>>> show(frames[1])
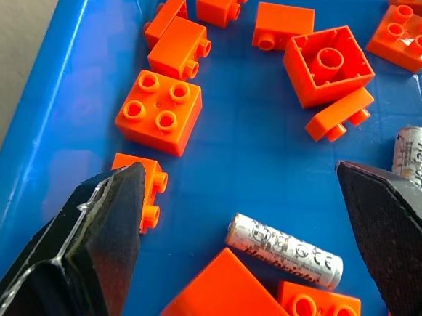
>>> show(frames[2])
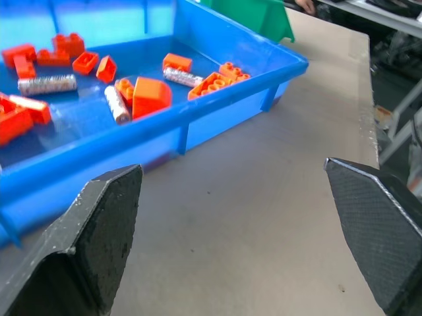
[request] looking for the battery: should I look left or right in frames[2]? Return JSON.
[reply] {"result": "left"}
